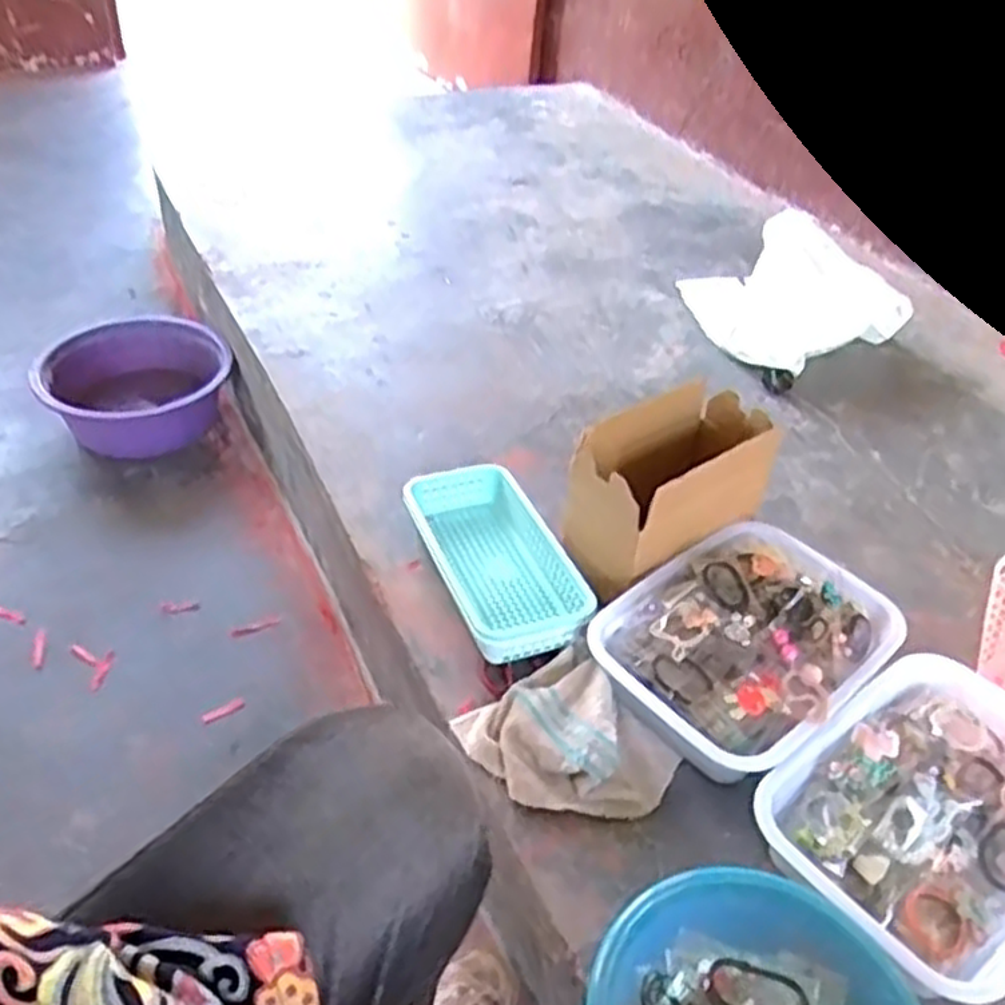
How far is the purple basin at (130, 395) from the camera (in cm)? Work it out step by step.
Endpoints: (28, 372), (231, 371)
Real size ~ 32.0 cm
Size in the image = sqrt((231 - 28)**2 + (372 - 371)**2) = 203 px
Focal length ~ 890 px
Distance from the camera = focal length * real size / size in the image = 890 * 32.0 / 203 = 140.3 cm
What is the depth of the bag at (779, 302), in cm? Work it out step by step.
Endpoints: (676, 283), (912, 314)
Real size ~ 38.0 cm
Size in the image = sqrt((912 - 676)**2 + (314 - 283)**2) = 238 px
Distance from the camera = focal length * real size / size in the image = 890 * 38.0 / 238 = 142.1 cm
